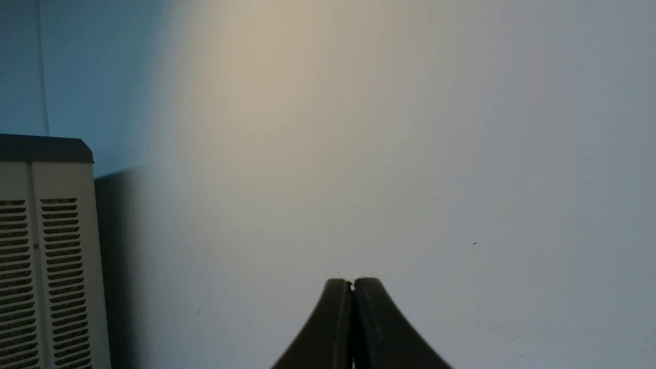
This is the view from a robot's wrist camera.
Determine whether the spot at pixel column 288, row 132 or the white vented appliance at column 46, row 256 is closer to the camera. Use a full sentence. In the depth comparison of the spot at pixel column 288, row 132 and the white vented appliance at column 46, row 256, the closer one is the spot at pixel column 288, row 132.
Where along the depth axis is the spot at pixel column 129, row 233, counting from the camera? Use a full sentence. The range from the camera to the spot at pixel column 129, row 233 is 40.4 cm.
Okay, the spot at pixel column 631, row 92 versus the spot at pixel column 337, row 265: which one's closer to the camera? Use a full sentence. Of the spot at pixel column 631, row 92 and the spot at pixel column 337, row 265, the camera is closer to the spot at pixel column 631, row 92.
Could you figure out which of the spot at pixel column 489, row 136 and the spot at pixel column 348, row 289 is farther away? Use a full sentence. Comparing the spot at pixel column 348, row 289 and the spot at pixel column 489, row 136, the more distant object is the spot at pixel column 489, row 136.
How far away from the viewer does the spot at pixel column 367, row 214 sit? Use a full sentence. The scene depth at the spot at pixel column 367, row 214 is 24.3 cm.
How distant is the white vented appliance at column 46, row 256 from the spot at pixel column 337, row 265? Use a full sentence. Taking depth into account, the spot at pixel column 337, row 265 and the white vented appliance at column 46, row 256 are 26.7 cm apart.
What distance separates the spot at pixel column 367, row 214 from the spot at pixel column 288, row 132? Use a full sentence. The real-world distance between the spot at pixel column 367, row 214 and the spot at pixel column 288, row 132 is approximately 7.3 cm.
